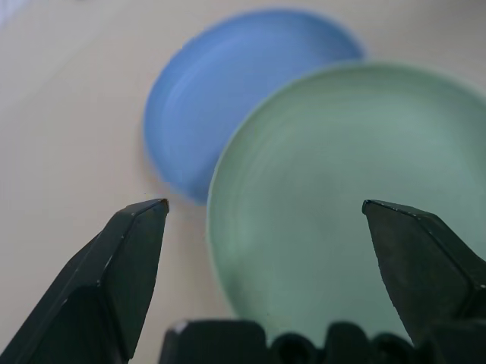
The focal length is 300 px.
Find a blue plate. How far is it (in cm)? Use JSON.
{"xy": [227, 92], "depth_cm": 26.4}
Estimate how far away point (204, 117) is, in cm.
26.1
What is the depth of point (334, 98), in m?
0.19
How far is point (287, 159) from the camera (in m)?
0.20
